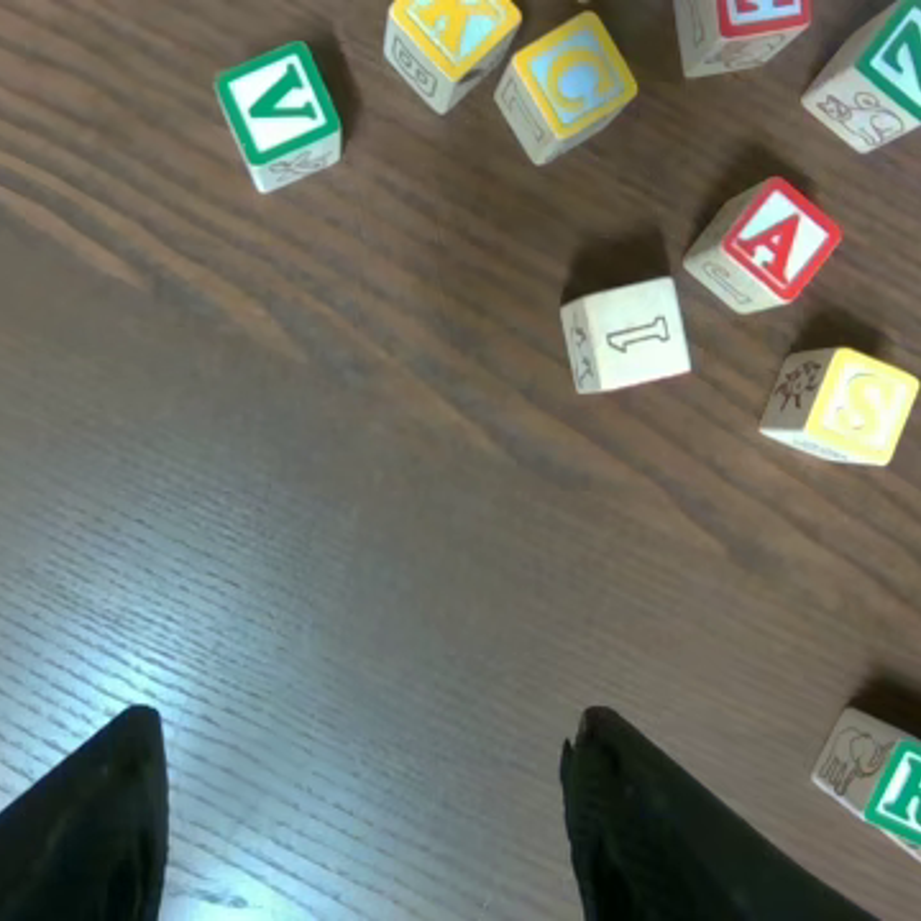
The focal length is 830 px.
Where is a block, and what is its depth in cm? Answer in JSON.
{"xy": [269, 90], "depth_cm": 24.9}
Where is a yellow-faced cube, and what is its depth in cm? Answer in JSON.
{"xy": [845, 397], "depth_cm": 25.8}
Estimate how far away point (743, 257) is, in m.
0.26
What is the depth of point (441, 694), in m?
0.29
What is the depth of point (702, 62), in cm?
27.1
